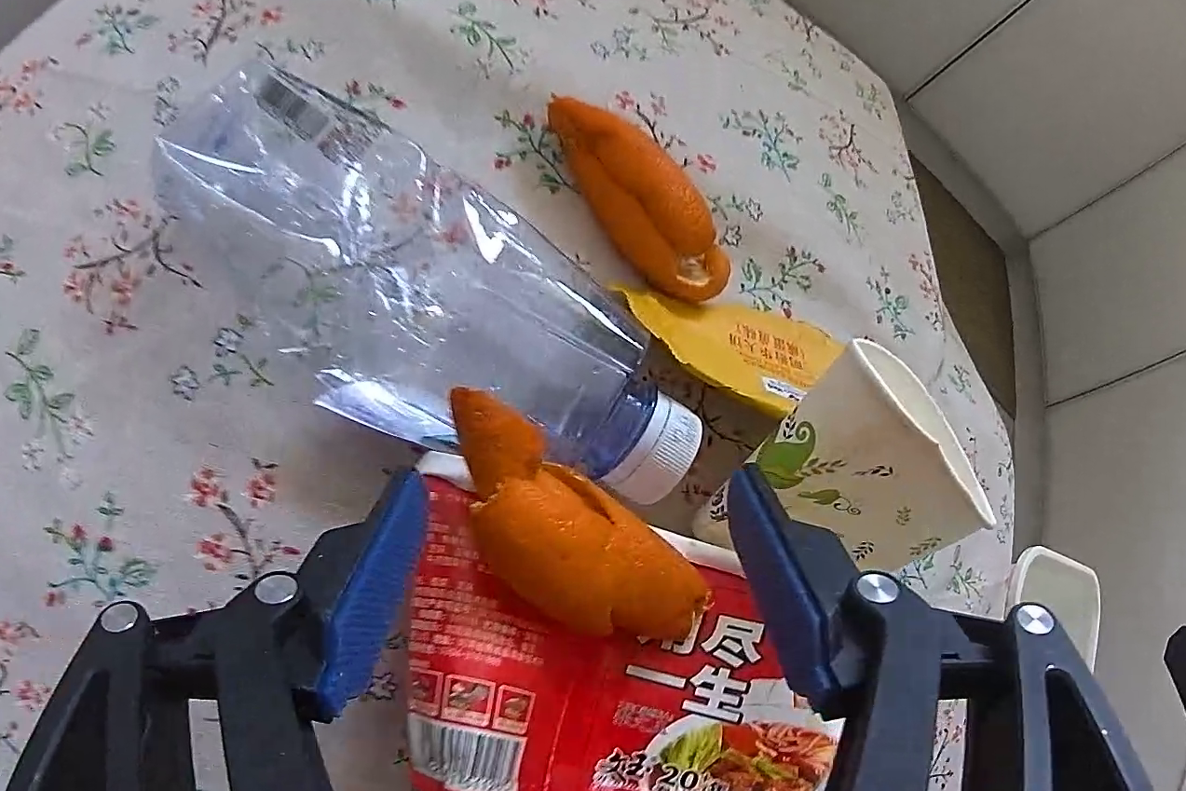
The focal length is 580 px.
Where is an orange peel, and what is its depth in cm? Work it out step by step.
Pixel: (637, 189)
Opposite edges: (573, 98), (711, 297)
Size in the image = sqrt((711 - 573)**2 + (297 - 98)**2) = 242 px
Actual size ~ 9.2 cm
Depth = focal length * actual size / size in the image = 580 * 9.2 / 242 = 22.0 cm
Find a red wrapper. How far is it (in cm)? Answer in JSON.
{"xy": [534, 724], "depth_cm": 10.8}
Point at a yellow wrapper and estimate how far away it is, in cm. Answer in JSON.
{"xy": [767, 358], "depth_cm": 21.9}
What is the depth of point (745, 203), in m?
0.246
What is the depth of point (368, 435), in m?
0.158
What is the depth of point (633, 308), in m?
0.198
